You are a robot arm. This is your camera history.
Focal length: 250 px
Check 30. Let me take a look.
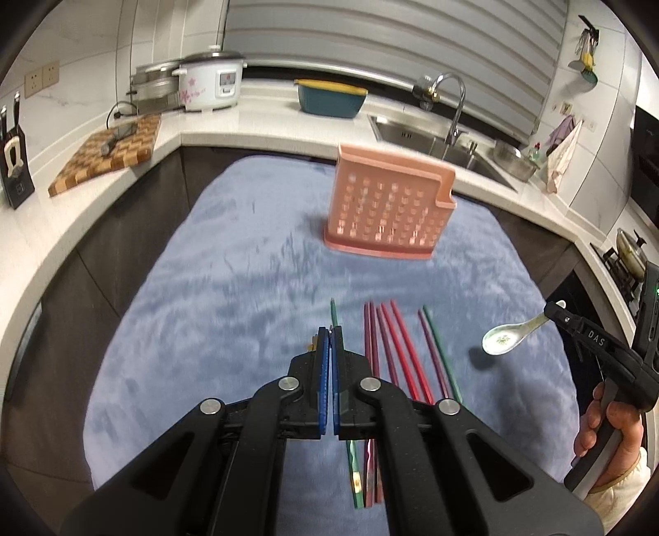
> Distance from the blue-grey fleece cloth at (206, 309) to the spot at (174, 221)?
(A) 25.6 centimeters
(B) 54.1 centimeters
B
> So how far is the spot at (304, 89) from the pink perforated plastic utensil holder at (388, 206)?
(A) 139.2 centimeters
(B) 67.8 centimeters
B
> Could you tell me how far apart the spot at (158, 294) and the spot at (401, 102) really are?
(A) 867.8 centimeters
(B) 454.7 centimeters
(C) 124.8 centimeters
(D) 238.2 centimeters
C
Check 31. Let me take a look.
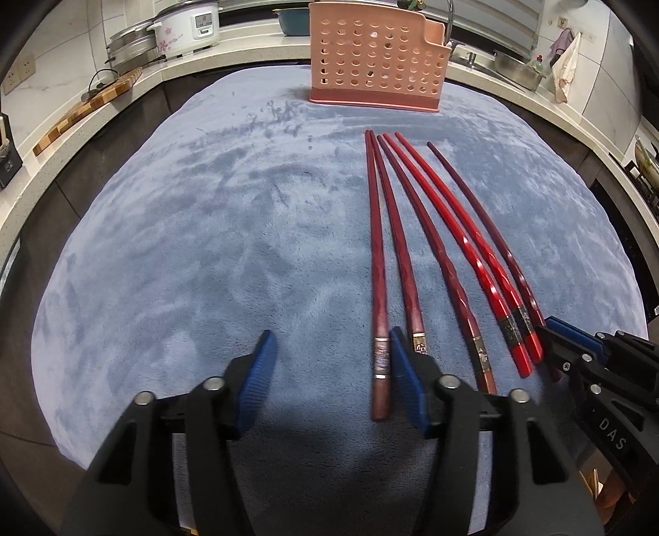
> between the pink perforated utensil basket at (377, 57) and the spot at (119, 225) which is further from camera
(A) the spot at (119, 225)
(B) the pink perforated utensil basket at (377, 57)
B
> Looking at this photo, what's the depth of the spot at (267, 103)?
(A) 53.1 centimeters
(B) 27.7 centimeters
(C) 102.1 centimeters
B
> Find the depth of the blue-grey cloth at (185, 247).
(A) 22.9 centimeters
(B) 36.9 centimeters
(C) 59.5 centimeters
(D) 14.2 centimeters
D
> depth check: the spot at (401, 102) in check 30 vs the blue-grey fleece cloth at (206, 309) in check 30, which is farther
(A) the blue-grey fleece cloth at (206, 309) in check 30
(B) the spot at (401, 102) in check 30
B
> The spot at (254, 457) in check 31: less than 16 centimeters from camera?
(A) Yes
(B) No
A
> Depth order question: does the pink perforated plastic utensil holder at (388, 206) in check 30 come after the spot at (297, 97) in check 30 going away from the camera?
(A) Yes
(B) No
B
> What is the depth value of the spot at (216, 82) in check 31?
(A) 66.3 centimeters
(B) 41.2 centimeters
B
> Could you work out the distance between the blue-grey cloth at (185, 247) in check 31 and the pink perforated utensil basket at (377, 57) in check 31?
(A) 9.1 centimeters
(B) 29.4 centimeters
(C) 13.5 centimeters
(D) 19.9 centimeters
B
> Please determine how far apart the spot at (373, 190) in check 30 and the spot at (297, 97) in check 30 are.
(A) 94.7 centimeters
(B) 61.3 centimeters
A
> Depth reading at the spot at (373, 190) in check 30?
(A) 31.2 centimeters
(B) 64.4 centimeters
A
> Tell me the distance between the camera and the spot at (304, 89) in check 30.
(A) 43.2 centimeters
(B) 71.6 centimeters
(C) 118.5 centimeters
B
